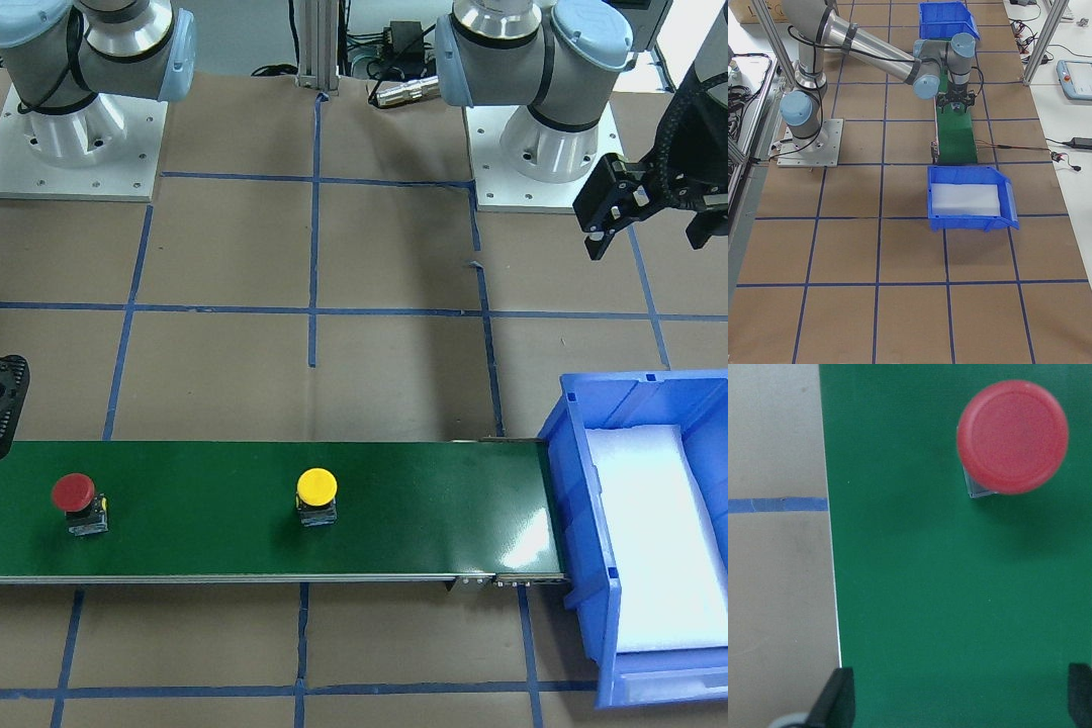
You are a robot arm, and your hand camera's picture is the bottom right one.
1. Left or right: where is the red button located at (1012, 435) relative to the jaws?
right
